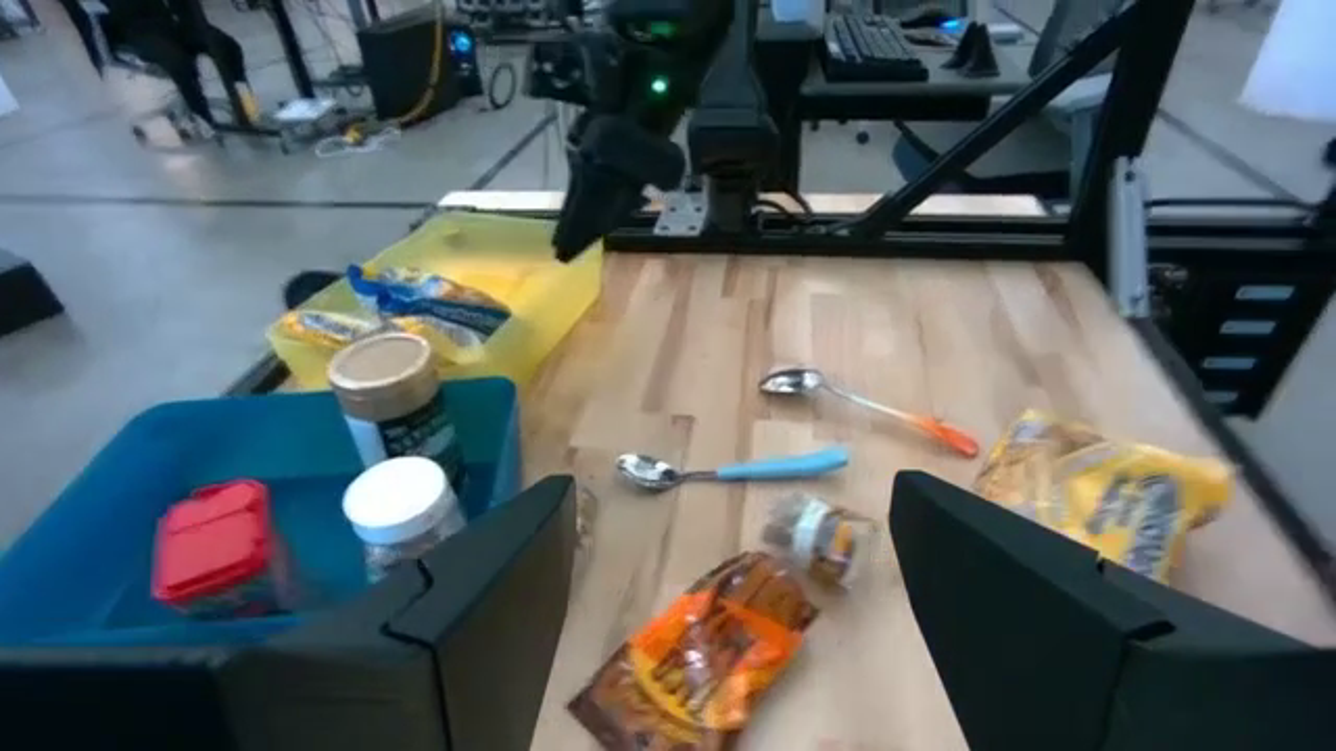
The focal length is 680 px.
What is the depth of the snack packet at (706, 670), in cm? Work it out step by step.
Physical span ≈ 6.4 cm
Endpoints: (653, 617), (748, 712)
Span in the image = √((748 - 653)² + (712 - 617)²) = 134 px
Depth = focal length · physical span / span in the image = 680 · 6.4 / 134 = 32.5 cm
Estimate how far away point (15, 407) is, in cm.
210.4
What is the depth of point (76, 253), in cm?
302.2
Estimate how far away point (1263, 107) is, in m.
3.408
